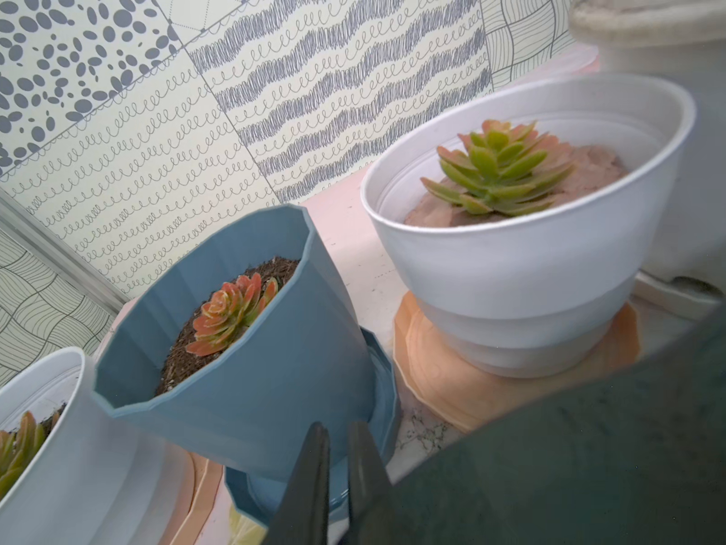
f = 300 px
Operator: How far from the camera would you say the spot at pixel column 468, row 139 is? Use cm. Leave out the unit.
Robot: 15.6
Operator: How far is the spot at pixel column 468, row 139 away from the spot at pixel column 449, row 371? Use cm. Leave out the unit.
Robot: 12.9
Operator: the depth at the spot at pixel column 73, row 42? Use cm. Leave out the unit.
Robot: 37.8
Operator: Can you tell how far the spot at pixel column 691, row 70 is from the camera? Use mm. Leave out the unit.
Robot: 117
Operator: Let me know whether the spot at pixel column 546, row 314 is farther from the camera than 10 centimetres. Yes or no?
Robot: Yes
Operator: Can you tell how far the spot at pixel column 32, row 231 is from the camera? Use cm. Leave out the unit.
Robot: 46.8
